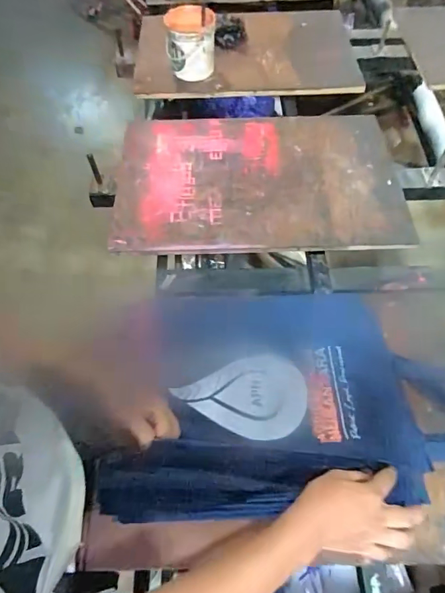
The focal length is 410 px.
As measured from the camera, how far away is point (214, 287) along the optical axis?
0.871m

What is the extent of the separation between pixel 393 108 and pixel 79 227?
6.302ft

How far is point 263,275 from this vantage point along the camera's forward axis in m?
0.888

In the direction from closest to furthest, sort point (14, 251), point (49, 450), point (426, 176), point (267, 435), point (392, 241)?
point (49, 450), point (267, 435), point (392, 241), point (426, 176), point (14, 251)

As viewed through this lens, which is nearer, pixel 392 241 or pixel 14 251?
pixel 392 241

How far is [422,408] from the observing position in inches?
23.98

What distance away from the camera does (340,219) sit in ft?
2.680

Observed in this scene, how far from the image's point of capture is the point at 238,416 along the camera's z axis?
1.949 feet

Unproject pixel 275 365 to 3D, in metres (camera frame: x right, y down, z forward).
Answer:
(0.082, 0.108, 0.636)

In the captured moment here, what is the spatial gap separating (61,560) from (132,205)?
625 mm

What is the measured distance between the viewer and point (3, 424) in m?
0.374

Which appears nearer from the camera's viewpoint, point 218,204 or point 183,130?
point 218,204

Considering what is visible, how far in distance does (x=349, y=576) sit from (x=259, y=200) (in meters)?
0.946

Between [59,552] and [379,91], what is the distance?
265.5 centimetres

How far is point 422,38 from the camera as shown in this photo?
4.904 feet

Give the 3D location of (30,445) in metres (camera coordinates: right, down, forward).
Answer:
(-0.195, 0.152, 0.414)

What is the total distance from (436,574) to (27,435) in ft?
4.663

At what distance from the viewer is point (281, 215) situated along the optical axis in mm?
817

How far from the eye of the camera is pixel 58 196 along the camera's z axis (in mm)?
2162

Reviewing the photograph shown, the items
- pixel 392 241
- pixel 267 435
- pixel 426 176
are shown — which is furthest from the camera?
pixel 426 176

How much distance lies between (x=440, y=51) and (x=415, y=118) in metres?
0.830

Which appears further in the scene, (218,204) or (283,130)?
(283,130)

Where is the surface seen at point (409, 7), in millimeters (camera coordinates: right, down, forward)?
(654, -1011, 1420)
